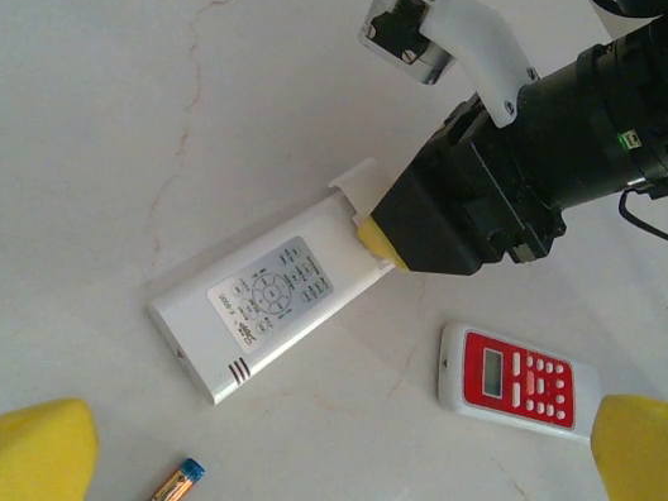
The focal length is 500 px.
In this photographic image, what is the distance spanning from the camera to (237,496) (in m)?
0.23

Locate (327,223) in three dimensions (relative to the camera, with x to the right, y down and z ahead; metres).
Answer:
(-0.004, -0.015, 0.274)

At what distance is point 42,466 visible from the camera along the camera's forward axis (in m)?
0.08

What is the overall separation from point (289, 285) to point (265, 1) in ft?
0.63

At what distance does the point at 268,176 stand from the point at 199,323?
9.8 cm

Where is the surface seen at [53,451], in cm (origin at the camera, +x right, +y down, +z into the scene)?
(-4.6, 3.3, 8.3)

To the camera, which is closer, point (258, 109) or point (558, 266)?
point (258, 109)

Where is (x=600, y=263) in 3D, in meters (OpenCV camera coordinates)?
(0.221, 0.011, 0.411)

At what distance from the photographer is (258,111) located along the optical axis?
11.50 inches

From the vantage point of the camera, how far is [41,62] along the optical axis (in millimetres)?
239

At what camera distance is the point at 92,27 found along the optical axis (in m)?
0.26

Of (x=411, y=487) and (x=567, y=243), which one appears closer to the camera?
(x=411, y=487)

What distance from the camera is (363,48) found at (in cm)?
34.9

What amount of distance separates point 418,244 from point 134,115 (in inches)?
6.27

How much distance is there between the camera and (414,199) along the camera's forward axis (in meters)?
0.23

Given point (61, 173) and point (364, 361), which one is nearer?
point (61, 173)

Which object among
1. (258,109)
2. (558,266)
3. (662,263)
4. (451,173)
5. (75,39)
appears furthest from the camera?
(662,263)

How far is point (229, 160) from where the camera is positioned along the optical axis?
27.5 cm

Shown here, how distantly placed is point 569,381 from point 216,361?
23.7 centimetres

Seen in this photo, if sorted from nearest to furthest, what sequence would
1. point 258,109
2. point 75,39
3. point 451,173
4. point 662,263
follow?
1. point 451,173
2. point 75,39
3. point 258,109
4. point 662,263

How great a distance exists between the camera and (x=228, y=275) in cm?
23.8

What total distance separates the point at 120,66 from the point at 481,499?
314 mm

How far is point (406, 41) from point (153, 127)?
13.8cm
